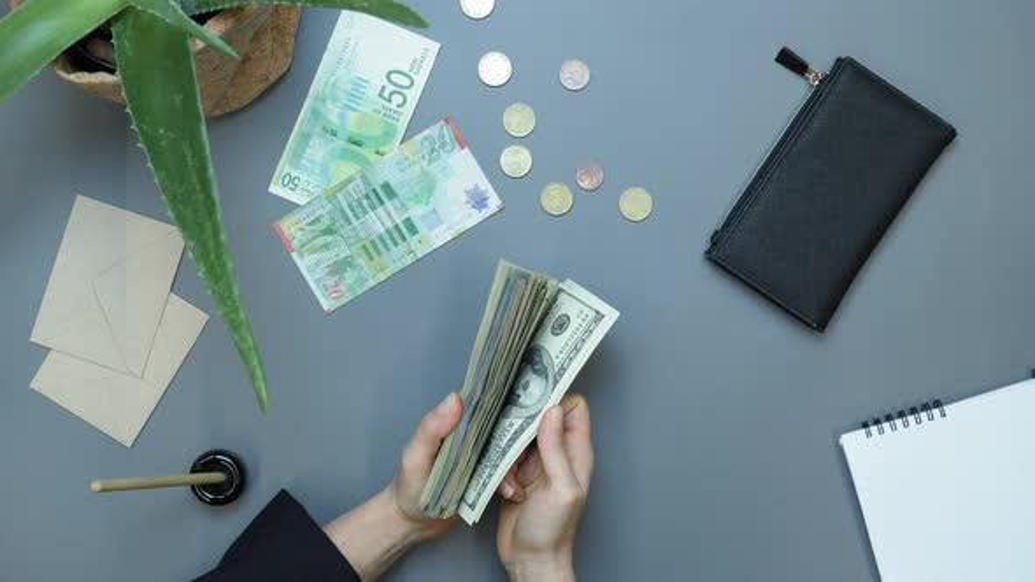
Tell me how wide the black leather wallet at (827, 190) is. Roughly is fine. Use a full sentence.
A grasp on the black leather wallet at (827, 190) requires a jaw opening of about 9cm.
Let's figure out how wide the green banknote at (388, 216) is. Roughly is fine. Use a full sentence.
The real width of the green banknote at (388, 216) is roughly 6cm.
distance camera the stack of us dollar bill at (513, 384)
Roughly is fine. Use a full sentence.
The distance between the lens and the stack of us dollar bill at (513, 384) is 82cm.
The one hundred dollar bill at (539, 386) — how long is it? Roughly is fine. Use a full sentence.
Physically, the one hundred dollar bill at (539, 386) is about 16cm in length.
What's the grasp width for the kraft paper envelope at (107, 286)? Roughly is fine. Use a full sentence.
The kraft paper envelope at (107, 286) is approximately 7cm in width.
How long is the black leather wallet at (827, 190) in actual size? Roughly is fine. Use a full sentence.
Measured end to end, the black leather wallet at (827, 190) is approximately 16cm.
